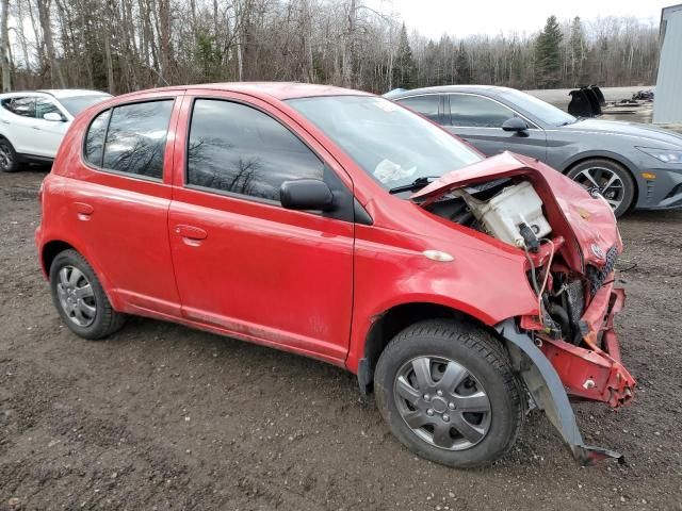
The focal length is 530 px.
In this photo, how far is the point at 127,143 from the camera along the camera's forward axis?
340 centimetres

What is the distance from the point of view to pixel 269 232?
2742 mm

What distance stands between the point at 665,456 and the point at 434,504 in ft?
3.89

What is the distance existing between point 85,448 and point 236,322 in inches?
39.2

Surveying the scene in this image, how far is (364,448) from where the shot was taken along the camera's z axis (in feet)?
8.81

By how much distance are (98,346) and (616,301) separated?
3.48m

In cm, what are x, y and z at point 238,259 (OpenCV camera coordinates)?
(-56, 2, 287)

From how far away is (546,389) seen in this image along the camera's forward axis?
7.20 ft

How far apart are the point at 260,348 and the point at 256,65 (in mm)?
24789

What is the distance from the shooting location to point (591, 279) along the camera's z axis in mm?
2695

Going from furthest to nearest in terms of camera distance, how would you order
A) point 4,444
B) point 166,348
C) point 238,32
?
1. point 238,32
2. point 166,348
3. point 4,444

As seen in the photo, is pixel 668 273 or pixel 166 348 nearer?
pixel 166 348

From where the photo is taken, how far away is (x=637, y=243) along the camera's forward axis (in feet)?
18.4

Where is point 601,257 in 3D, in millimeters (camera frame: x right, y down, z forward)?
(1274, 8, 2576)

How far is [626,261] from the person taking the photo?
511cm

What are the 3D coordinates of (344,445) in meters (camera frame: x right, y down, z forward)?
(0.02, 0.98, 2.72)

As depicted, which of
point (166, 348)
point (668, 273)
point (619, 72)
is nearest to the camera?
point (166, 348)

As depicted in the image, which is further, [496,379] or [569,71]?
[569,71]

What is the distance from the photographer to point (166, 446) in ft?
8.98

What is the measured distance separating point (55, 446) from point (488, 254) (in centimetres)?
241

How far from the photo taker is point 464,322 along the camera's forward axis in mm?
2443

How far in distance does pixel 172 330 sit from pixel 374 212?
2.23m

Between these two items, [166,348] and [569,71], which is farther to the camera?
[569,71]
